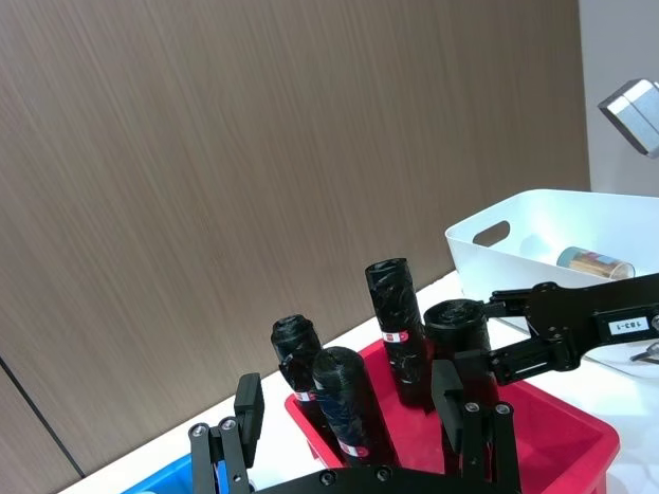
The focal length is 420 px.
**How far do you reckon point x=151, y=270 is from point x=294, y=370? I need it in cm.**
24.6 centimetres

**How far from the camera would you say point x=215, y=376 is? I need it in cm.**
57.9 centimetres

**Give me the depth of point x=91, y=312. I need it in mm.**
494 millimetres

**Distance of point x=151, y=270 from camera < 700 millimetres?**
yes

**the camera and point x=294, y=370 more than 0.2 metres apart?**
yes

